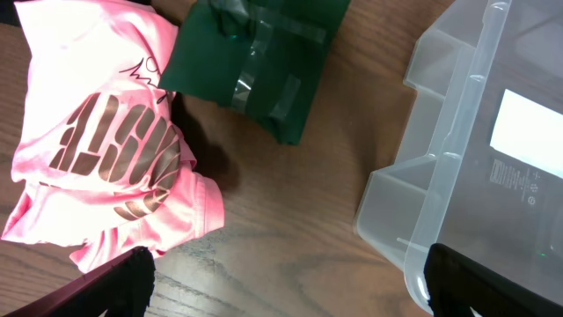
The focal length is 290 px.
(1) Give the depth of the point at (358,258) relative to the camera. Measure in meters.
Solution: 0.286 m.
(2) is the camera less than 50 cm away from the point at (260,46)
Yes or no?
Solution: Yes.
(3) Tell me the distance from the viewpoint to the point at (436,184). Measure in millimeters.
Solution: 165 mm.
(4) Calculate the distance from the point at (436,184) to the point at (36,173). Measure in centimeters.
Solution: 27.4 cm.
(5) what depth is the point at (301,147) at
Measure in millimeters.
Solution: 286 mm.
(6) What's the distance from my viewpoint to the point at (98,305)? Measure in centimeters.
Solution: 6.9 cm.
